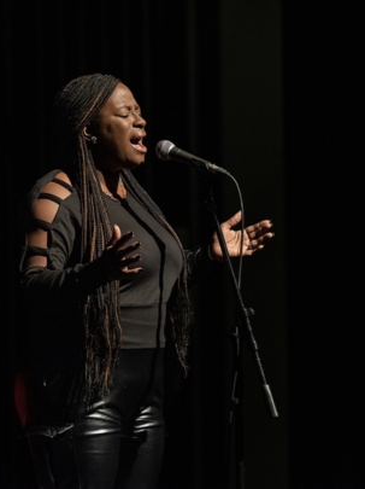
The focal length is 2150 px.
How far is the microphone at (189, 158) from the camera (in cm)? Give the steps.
Edges: (159, 141), (230, 176)
True size across the line of sight: about 23.6 cm
Apparent size = sqrt((230 - 159)^2 + (176 - 141)^2) = 79 px
Distance from the camera = focal length * true size / apparent size = 2150 * 23.6 / 79 = 642.3 cm
